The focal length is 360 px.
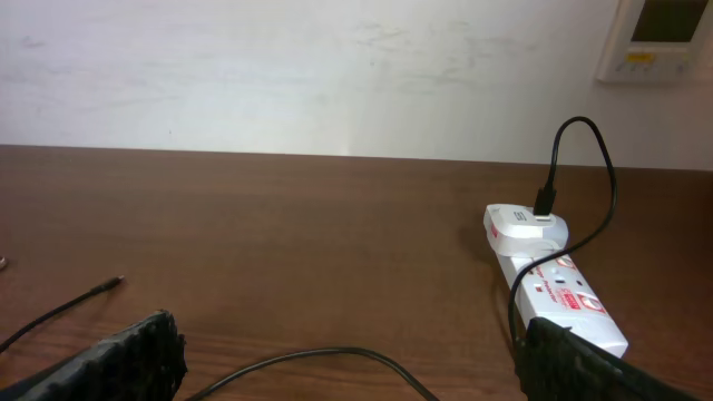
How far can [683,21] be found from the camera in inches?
19.39

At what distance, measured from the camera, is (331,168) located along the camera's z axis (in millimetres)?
587

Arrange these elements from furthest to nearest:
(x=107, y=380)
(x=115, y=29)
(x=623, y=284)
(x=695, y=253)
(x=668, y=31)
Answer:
(x=115, y=29), (x=668, y=31), (x=695, y=253), (x=623, y=284), (x=107, y=380)

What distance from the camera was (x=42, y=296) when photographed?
33.2 centimetres

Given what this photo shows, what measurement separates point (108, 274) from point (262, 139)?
329mm

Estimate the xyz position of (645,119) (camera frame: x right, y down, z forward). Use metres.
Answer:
(0.462, -0.126, 0.566)

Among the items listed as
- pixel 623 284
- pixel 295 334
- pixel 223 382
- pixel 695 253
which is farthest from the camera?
pixel 695 253

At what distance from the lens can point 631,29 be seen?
501 millimetres

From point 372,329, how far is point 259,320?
0.324ft

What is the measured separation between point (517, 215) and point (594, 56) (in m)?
0.342

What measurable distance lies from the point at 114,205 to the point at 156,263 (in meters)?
0.162

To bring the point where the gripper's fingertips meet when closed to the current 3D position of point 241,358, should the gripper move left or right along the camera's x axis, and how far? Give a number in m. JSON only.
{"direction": "left", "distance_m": 0.087}

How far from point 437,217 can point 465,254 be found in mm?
76

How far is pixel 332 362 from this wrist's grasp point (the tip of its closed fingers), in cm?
20.6

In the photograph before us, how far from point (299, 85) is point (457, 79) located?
246mm

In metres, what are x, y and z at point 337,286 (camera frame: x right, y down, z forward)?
(-0.016, 0.085, 0.351)

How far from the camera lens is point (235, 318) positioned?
0.314 metres

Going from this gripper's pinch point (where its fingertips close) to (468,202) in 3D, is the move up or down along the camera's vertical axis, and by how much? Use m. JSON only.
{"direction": "up", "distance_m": 0.031}

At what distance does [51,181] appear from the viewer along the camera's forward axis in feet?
1.762

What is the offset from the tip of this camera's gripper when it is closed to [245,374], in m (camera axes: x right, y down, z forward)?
(-0.080, 0.096, 0.173)

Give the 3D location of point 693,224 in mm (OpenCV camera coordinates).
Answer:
(436, 32, 459)

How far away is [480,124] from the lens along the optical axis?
586mm

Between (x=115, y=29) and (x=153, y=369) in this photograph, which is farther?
(x=115, y=29)

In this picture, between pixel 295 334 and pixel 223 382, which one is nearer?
pixel 223 382

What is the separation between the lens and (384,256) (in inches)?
15.46

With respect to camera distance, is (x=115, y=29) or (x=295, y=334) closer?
(x=295, y=334)

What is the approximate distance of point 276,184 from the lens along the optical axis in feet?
1.762
